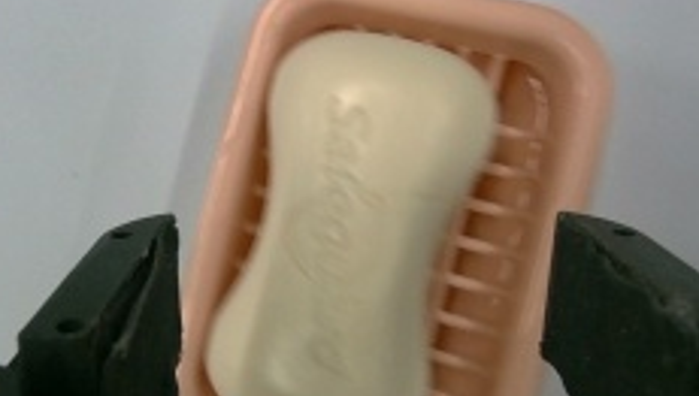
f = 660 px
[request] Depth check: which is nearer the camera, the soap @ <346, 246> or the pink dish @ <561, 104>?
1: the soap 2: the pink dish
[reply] 1
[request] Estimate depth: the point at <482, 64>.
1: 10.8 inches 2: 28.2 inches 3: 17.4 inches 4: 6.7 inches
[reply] 4
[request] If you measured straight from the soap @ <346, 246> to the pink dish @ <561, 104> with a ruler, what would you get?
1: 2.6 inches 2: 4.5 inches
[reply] 1
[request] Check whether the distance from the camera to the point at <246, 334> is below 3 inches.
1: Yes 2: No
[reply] 2
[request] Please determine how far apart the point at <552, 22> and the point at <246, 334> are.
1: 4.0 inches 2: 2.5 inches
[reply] 1
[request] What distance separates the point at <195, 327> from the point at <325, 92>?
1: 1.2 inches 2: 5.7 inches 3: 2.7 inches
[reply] 3
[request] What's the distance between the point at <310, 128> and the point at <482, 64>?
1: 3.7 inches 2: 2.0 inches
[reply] 2
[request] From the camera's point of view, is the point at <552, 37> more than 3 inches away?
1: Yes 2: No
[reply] 1
